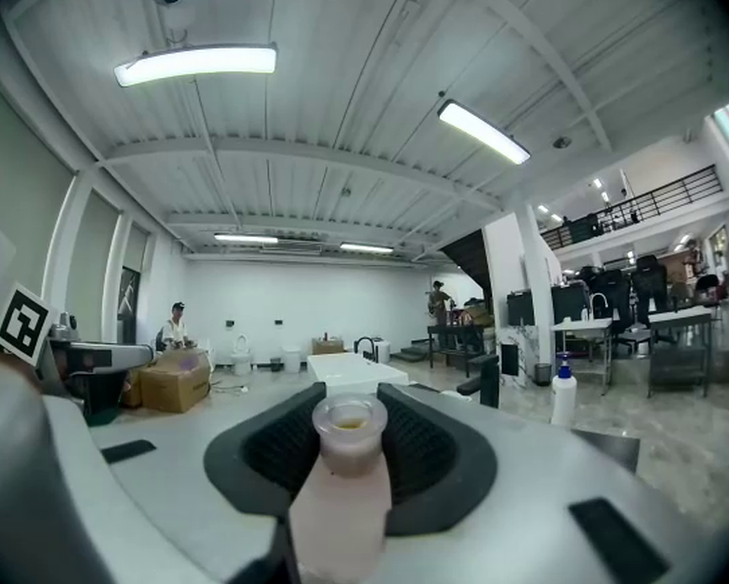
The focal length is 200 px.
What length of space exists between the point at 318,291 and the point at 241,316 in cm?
202.1

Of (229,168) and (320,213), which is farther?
(320,213)

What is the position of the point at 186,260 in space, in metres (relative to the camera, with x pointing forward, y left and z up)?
(3.968, 4.376, 0.776)

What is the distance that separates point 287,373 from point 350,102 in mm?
4646

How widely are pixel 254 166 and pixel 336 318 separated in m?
3.921

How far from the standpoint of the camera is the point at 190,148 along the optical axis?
56.42 inches

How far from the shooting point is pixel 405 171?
2.392m

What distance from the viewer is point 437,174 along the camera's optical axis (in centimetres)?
260.0

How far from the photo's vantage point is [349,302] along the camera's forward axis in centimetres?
544.6

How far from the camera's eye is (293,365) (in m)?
4.099

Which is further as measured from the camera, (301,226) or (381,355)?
(381,355)

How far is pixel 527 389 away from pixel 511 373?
1.091 feet

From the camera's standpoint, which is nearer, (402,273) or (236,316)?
(236,316)

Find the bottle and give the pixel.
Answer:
[346, 487]

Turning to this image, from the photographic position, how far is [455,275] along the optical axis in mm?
6248

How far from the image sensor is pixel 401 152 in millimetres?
2197

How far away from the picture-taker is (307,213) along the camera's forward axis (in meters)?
3.518

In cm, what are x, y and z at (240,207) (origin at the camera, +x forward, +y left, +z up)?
(303.1, 215.0, 146.9)
